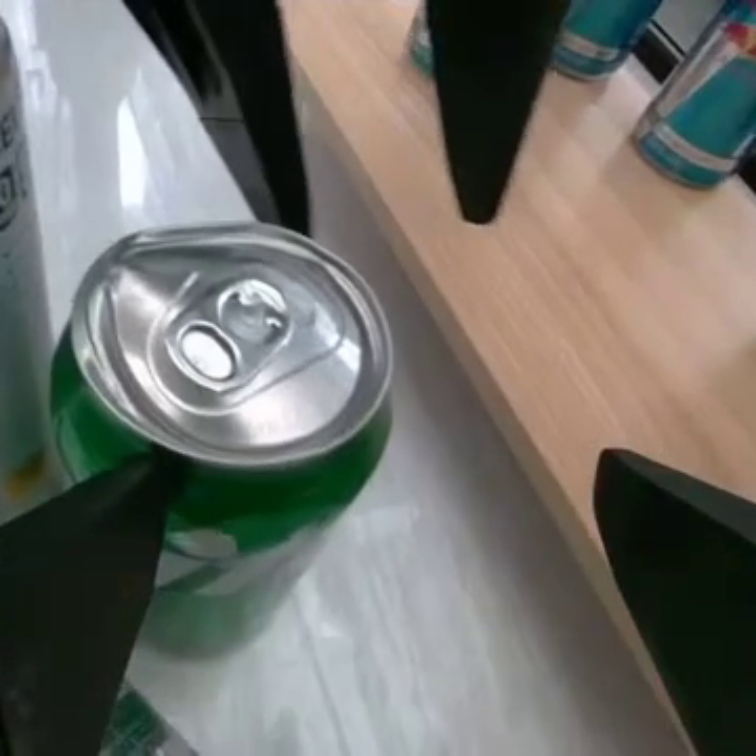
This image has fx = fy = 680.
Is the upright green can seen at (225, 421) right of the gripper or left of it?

left

